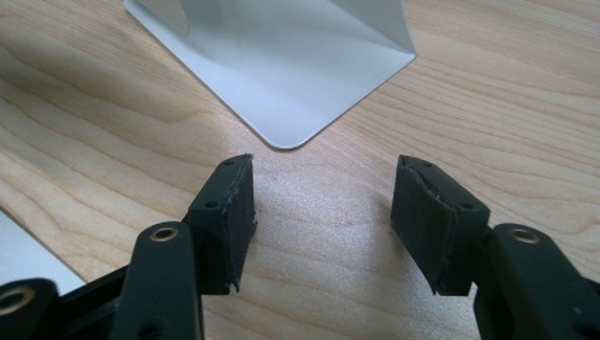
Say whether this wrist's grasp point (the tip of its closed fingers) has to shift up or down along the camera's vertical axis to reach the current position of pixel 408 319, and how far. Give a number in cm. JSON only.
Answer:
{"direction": "down", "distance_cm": 3.9}

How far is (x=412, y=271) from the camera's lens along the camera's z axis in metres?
0.100

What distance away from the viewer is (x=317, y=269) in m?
0.100

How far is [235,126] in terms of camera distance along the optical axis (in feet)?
0.418

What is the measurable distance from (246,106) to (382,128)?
5.8cm

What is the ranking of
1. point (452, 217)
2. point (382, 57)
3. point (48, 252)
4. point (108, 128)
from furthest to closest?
point (382, 57), point (108, 128), point (48, 252), point (452, 217)

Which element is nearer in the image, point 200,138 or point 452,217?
point 452,217

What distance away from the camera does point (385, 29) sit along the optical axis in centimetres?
15.7

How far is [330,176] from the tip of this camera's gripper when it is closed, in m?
0.006

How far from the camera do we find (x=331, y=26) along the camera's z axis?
15.8cm

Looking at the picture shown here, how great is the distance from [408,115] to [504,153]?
0.040 metres

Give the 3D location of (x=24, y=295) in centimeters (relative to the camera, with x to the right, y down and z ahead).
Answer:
(-4.6, 2.1, 5.1)

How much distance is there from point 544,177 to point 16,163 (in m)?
0.203

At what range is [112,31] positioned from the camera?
15.7 cm

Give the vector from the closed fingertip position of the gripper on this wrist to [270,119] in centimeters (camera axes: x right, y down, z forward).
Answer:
(-2.1, -2.7, 1.7)

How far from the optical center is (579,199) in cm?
11.3

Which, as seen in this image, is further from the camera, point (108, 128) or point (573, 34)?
point (573, 34)

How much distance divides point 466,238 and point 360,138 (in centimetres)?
6.6

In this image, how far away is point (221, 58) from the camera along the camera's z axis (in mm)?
146

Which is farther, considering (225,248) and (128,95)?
(128,95)

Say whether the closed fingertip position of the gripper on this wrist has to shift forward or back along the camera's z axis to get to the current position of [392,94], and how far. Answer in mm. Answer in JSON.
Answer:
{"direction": "forward", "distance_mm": 24}

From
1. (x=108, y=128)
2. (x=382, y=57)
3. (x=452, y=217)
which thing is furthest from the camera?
(x=382, y=57)

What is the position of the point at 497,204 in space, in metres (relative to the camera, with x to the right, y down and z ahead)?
(0.072, 0.013, 0.111)

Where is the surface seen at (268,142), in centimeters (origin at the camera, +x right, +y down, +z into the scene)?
(-1.3, -1.1, 12.4)

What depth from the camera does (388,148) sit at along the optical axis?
123 millimetres

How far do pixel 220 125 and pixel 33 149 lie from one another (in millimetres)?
74
